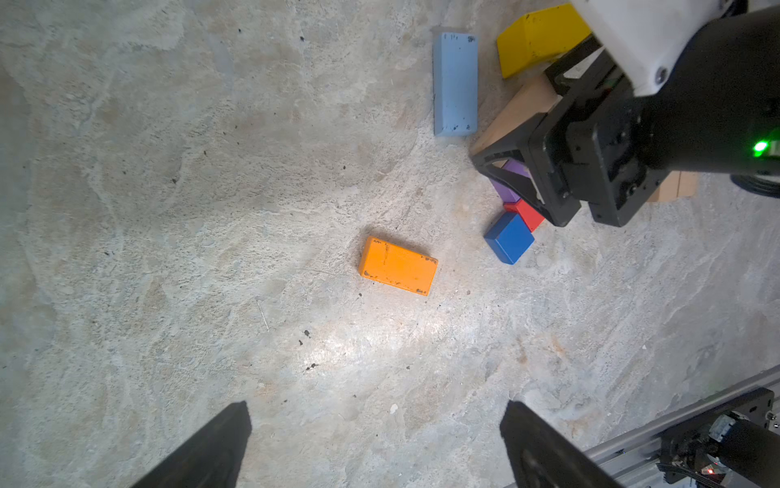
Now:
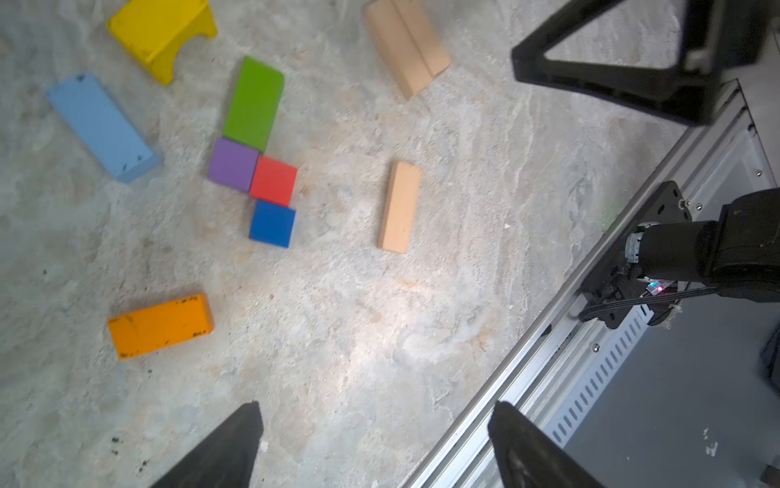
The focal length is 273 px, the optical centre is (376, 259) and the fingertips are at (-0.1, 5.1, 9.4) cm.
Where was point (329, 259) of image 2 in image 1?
[521, 290]
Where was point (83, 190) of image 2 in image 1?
[406, 121]
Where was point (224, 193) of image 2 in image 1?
[489, 189]
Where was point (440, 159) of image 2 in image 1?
[634, 263]
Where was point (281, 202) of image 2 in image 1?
[529, 227]
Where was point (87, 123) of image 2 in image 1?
[452, 77]
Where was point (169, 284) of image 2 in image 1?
[412, 234]
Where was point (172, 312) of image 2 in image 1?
[415, 262]
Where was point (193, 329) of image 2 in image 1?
[419, 285]
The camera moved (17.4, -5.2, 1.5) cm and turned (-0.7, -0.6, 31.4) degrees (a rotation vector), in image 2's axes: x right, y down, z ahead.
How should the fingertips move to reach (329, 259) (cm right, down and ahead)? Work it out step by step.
In image 1: (521, 290)
Lens distortion: small
Without the rotation = (521, 290) rotated by (0.7, 0.6, -31.4) degrees = (519, 206)
Disparity in x = 519 - 329 = 190 px
Pixels from centre = 519 - 376 = 143 px
Depth = (focal length * move right - pixels from centre * move ahead) / disparity = (273 * 17.4 - 143 * 1.5) / 190 = (4750.2 - 214.5) / 190 = 4535.7 / 190 = 23.9 cm
Right of the camera = (x - centre x) * depth / focal length = (329 - 376) * 23.9 / 273 = -4.1 cm
Down from the camera = (y - centre y) * depth / focal length = (259 - 259) * 23.9 / 273 = 0.0 cm
Offset = (right, down, depth) - fingertips = (-4.1, 0.0, 23.9) - (-0.1, 5.1, 9.4) = (-4.0, -5.1, 14.5) cm
Between the fingers? no
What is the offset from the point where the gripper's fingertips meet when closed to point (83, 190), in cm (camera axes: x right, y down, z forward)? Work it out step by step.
In image 1: (406, 121)
Lens distortion: small
Without the rotation = (406, 121) rotated by (0.7, 0.6, -31.4) degrees = (331, 121)
Disparity in x = 331 - 83 = 248 px
Pixels from centre = 331 - 376 = -45 px
Depth = (focal length * move right - pixels from centre * move ahead) / disparity = (273 * 17.4 - (-45) * 1.5) / 248 = (4750.2 - (-67.5)) / 248 = 4817.7 / 248 = 19.4 cm
Right of the camera: about -20.8 cm
Down from the camera: about -4.7 cm
Offset = (right, down, depth) - fingertips = (-20.8, -4.7, 19.4) - (-0.1, 5.1, 9.4) = (-20.7, -9.8, 10.0) cm
Between the fingers? no
